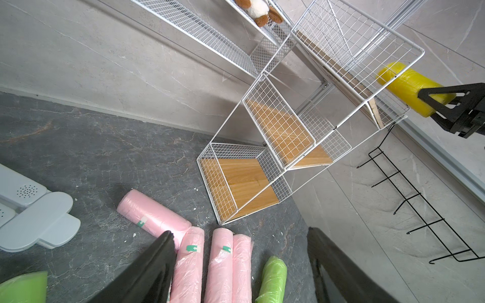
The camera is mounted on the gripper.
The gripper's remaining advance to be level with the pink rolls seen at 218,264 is 13.8 centimeters.
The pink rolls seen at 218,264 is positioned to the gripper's left.
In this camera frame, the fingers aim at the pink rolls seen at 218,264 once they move down.
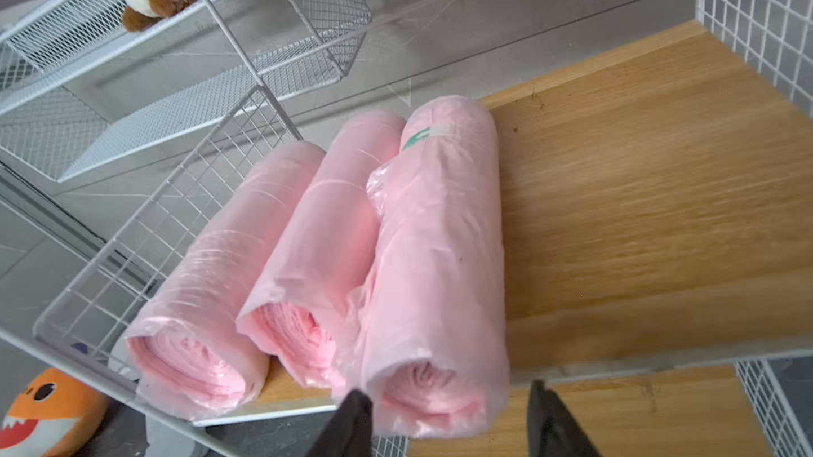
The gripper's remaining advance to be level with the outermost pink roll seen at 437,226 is 4.6 centimeters.
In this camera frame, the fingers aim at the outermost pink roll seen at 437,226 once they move up.
